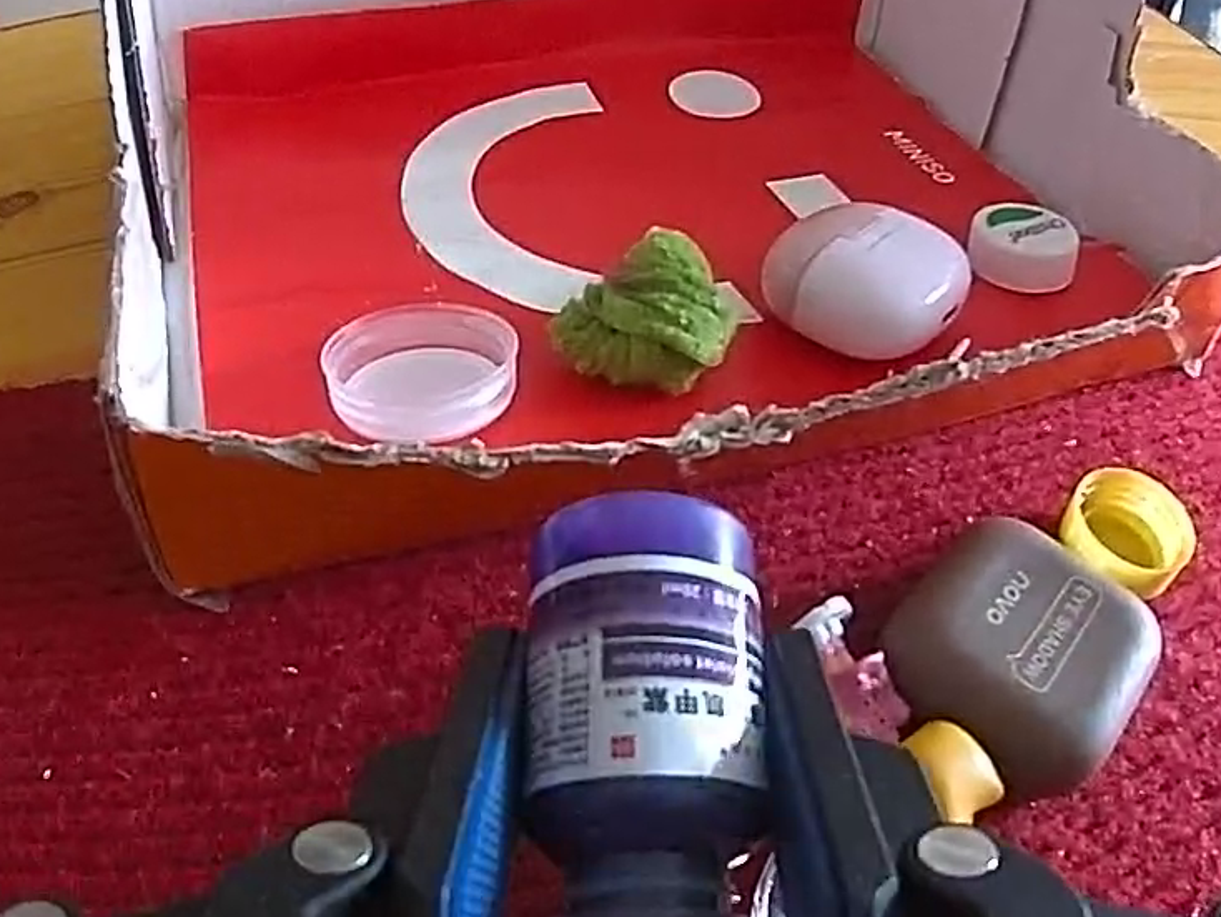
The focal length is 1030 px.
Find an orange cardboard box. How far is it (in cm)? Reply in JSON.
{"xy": [420, 498], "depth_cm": 17.1}
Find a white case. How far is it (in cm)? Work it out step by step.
Position in the image: (867, 285)
Edge pixels: (779, 236), (949, 321)
Size in the image = sqrt((949 - 779)^2 + (321 - 236)^2) = 190 px
Real size: about 4.6 cm
Depth = focal length * real size / size in the image = 1030 * 4.6 / 190 = 24.9 cm
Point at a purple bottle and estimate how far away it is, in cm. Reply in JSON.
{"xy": [642, 713], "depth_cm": 10.2}
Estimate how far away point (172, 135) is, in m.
0.298
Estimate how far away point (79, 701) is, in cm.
16.1
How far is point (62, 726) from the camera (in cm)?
15.7
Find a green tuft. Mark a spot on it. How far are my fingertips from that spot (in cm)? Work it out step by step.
Where the fingertips would meet: pixel (641, 666), depth: about 13.1 cm
Green tuft: pixel (654, 335), depth: about 21.7 cm
Ahead = object depth - fingertip depth = 21.7 - 13.1 = 8.6 cm
Right of the fingertips: about 0.3 cm
Down from the fingertips: about -4.9 cm
Total distance = sqrt(ahead^2 + right^2 + down^2) = sqrt(8.6^2 + 0.3^2 + (-4.9)^2) = 9.9 cm
